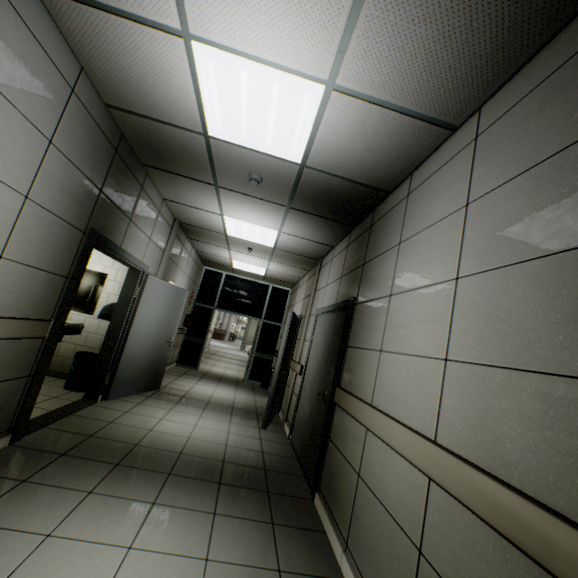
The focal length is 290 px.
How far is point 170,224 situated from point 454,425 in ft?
17.6

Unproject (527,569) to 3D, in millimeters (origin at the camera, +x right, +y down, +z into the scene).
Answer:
(820, 963, 992)

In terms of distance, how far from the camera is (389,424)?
1.94m

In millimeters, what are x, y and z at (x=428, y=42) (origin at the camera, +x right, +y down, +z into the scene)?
(780, -1376, 1616)

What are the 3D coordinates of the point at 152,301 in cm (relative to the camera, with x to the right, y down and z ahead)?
(-235, 21, 496)

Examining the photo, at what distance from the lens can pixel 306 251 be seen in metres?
5.64

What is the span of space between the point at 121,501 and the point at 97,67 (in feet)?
11.5

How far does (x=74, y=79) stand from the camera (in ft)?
7.75

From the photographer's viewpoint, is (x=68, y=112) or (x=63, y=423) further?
(x=63, y=423)

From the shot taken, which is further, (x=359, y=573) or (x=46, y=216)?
(x=46, y=216)

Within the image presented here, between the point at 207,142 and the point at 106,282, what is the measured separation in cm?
374

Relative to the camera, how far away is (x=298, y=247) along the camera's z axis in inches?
216

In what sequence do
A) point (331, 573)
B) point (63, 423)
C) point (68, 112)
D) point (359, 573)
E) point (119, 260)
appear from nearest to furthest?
point (359, 573), point (331, 573), point (68, 112), point (63, 423), point (119, 260)

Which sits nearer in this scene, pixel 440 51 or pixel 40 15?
pixel 440 51

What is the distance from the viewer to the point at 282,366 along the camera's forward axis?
5.13m

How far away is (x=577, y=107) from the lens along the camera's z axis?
4.10ft

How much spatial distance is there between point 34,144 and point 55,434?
284 centimetres

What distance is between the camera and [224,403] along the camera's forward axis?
5.98m

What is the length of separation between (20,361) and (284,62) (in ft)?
10.7

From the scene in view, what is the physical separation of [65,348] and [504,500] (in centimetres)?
623

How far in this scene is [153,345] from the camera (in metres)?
5.25

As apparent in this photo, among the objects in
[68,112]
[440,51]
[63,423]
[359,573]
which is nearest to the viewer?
[440,51]

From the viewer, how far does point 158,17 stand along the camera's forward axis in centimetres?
184
